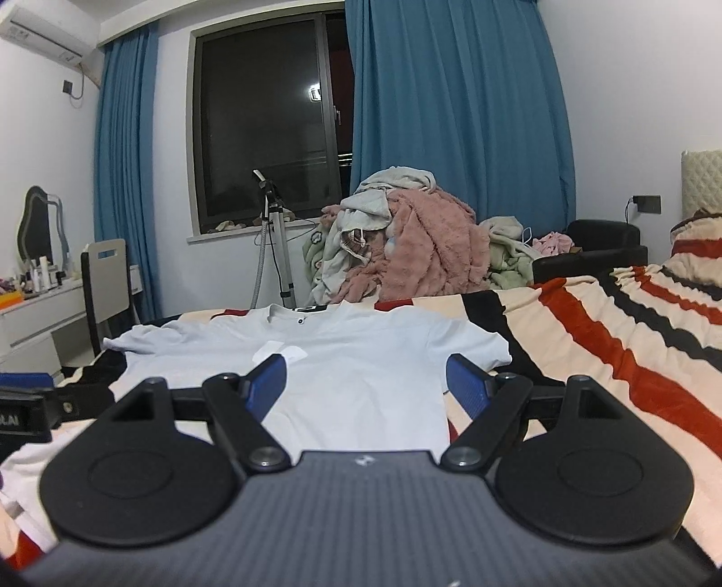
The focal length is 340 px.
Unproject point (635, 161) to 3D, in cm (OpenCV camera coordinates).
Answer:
(135.9, -60.3, 121.6)

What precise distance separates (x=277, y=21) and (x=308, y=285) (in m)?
1.754

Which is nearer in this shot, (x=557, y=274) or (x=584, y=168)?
(x=557, y=274)

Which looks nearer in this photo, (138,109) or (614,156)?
(614,156)

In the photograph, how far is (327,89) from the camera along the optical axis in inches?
71.38

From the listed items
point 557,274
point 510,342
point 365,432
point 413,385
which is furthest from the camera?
point 557,274

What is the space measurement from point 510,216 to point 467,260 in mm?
760

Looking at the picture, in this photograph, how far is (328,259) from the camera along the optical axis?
4.838 feet

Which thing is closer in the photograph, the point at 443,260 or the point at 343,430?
the point at 343,430

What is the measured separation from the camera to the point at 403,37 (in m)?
1.600

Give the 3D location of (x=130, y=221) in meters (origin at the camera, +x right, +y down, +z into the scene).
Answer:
(-1.446, -0.359, 1.653)

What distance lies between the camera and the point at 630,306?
1.999 ft

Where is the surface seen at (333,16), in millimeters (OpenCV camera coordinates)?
(-225, -1740, 1707)

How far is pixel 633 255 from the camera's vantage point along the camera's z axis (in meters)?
1.204

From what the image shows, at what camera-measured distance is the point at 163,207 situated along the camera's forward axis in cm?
178.0

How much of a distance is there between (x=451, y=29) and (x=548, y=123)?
2.765 ft

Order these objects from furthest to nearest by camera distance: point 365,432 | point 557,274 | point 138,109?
point 138,109 > point 557,274 > point 365,432

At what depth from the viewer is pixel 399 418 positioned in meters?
0.393

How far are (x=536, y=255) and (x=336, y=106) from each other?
4.682 ft

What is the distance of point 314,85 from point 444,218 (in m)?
1.238

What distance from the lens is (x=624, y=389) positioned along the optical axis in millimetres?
348

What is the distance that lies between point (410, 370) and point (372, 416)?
0.413 feet

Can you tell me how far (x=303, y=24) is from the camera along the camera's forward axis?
1.702 m
